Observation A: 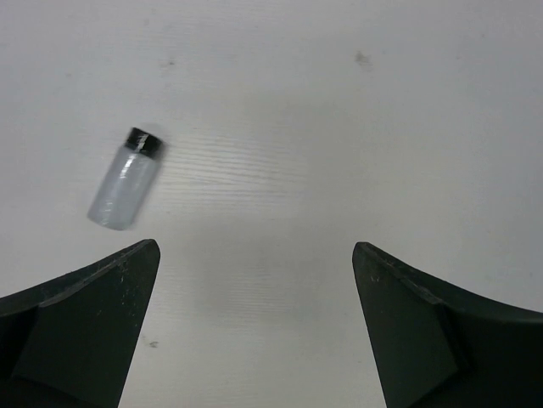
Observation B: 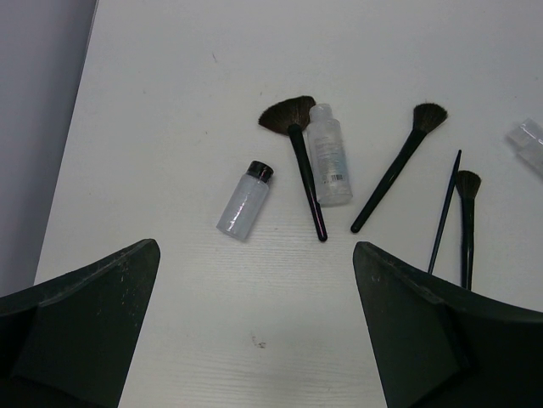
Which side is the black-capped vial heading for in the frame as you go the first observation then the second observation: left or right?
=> Right
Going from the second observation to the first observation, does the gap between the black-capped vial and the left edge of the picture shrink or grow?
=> Shrink
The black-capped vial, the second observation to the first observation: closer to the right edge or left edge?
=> Left edge
